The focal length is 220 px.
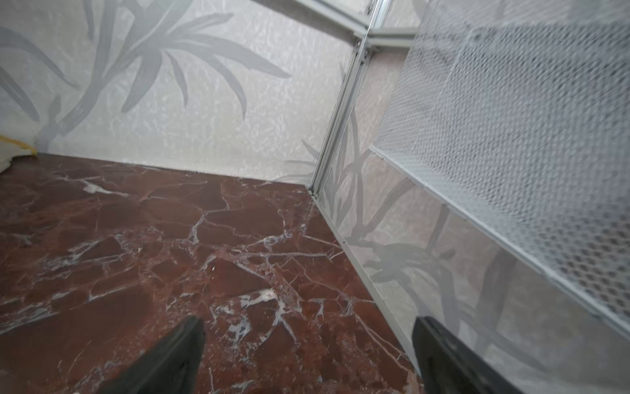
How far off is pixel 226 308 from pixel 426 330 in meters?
0.257

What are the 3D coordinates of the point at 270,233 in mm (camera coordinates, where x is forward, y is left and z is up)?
(424, 71, -62)

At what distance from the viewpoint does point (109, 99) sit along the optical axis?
1.427 feet

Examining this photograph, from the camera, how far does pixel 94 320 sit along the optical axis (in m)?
0.228

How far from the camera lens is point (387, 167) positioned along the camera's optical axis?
463 mm

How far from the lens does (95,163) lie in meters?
0.429

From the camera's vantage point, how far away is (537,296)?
247 mm

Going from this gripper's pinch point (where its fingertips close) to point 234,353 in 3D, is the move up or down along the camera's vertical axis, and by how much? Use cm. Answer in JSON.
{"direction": "down", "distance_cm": 10.7}

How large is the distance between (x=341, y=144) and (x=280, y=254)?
0.355 metres

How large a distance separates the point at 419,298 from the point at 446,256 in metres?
0.086

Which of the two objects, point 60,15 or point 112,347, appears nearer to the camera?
point 112,347

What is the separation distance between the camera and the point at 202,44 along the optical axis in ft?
1.456

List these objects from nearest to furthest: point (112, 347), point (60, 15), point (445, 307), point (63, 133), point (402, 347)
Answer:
1. point (112, 347)
2. point (402, 347)
3. point (445, 307)
4. point (60, 15)
5. point (63, 133)

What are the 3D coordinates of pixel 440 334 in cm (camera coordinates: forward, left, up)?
(8.0, -4.8, -4.6)

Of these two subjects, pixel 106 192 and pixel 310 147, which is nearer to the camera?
pixel 106 192

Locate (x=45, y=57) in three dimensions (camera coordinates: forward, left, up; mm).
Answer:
(379, 450, 227)

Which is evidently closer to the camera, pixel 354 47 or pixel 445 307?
pixel 445 307

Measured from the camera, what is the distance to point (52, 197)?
1.099 feet

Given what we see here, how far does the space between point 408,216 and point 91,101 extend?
638mm

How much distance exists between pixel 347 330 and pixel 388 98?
424 mm

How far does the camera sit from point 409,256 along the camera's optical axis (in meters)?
0.398

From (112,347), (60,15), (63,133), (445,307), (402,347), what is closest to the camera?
(112,347)

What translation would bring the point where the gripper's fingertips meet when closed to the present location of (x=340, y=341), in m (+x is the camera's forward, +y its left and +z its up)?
(0.197, -0.043, -0.125)

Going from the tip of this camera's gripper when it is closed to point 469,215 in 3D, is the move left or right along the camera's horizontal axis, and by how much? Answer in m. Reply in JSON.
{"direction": "right", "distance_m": 0.151}

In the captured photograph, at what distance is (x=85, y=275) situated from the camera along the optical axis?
0.851ft

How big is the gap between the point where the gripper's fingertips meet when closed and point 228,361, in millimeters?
197

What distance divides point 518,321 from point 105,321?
0.460 m
